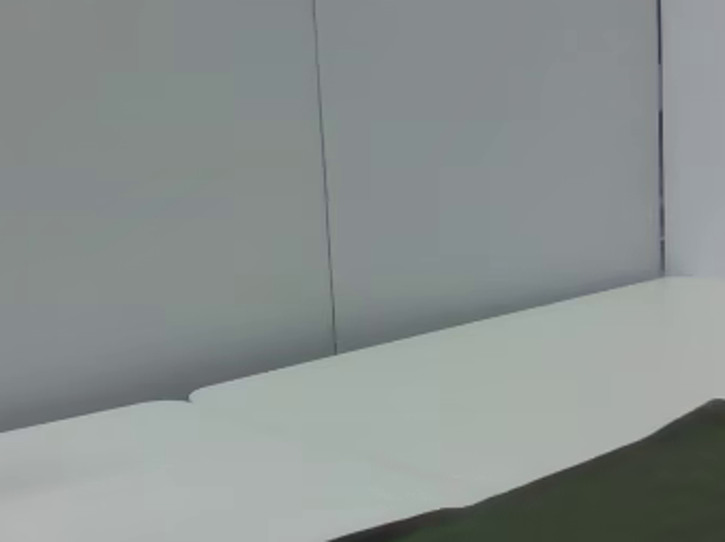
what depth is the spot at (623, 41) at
Its depth is about 1289 millimeters.
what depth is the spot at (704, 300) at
Its depth is about 1211 millimeters.
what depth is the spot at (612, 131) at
Its depth is about 1297 millimeters.
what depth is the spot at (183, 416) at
Its depth is about 921 millimeters.
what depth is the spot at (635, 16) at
Its depth is about 1294 millimeters.
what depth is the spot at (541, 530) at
Its depth is about 644 millimeters.
